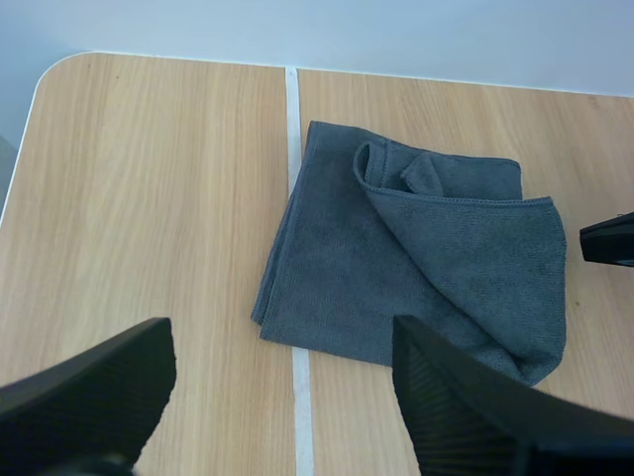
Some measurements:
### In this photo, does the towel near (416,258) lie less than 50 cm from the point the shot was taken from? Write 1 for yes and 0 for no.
1

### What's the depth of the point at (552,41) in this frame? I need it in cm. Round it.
About 35 cm.

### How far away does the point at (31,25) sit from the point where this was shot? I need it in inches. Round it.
About 12 in.

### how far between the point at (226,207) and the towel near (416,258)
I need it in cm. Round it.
About 16 cm.

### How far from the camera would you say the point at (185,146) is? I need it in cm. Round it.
About 32 cm.

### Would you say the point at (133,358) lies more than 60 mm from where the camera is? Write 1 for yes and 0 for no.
1

